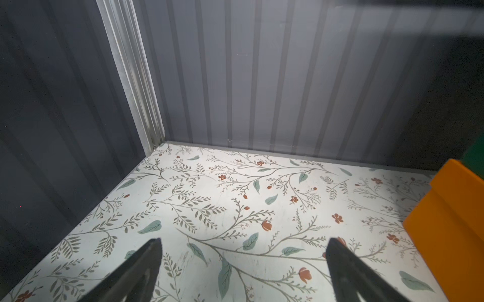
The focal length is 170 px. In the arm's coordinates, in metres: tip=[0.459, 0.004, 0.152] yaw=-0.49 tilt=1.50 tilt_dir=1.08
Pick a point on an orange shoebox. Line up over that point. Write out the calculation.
Orange shoebox: at (427, 225)
Spot straight below the gripper: below the picture
Gap right in the picture ≈ 0.255 m
Gap up in the picture ≈ 0.089 m
Picture right, in the arm's axes = (cos(yaw), sin(yaw)) = (cos(-0.49), sin(-0.49)) = (0.882, -0.471)
Picture up, in the arm's axes = (-sin(yaw), cos(yaw)) = (0.471, 0.882)
Move = gap right * picture right + gap up * picture up = 0.255 * (0.882, -0.471) + 0.089 * (0.471, 0.882) = (0.267, -0.042) m
New position = tip + move = (0.459, 0.004) + (0.267, -0.042) = (0.726, -0.038) m
Distance to move = sqrt(0.267^2 + (-0.042)^2) = 0.270 m
Lined up already (within 0.02 m)? 0.270 >= 0.02, so no
